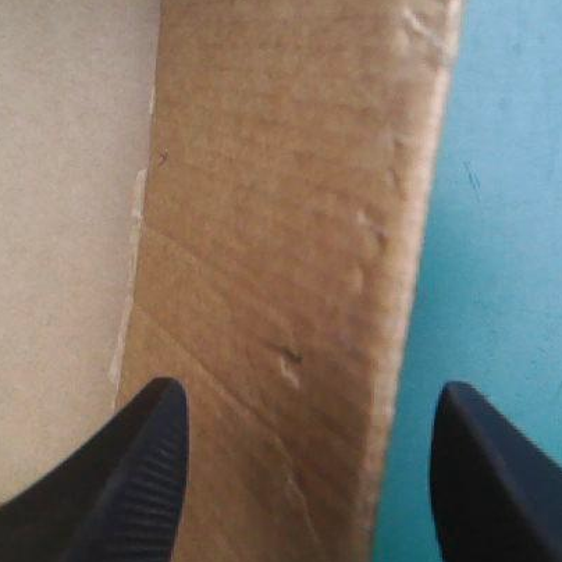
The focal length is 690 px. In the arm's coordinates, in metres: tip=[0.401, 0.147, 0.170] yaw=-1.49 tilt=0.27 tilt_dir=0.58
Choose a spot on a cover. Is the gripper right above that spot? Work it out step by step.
Cover: pixel (290, 226)
Where the gripper would land: (309, 429)
Error right in the image ≈ -0.004 m
Error up in the image ≈ 0.036 m
Image right, in the arm's axes = (cos(yaw), sin(yaw)) = (cos(-1.49), sin(-1.49)) = (0.081, -0.997)
Image up, in the arm's axes = (-sin(yaw), cos(yaw)) = (0.997, 0.081)
Move = error right × image right + error up × image up = -0.004 × (0.081, -0.997) + 0.036 × (0.997, 0.081) = (0.036, 0.007) m
Goal = tip + move = (0.401, 0.147) + (0.036, 0.007) = (0.437, 0.154) m
Length of the move = √(0.036² + 0.007²) = 0.037 m
Lined up (within 0.02 m)? 0.037 ≥ 0.02, so no
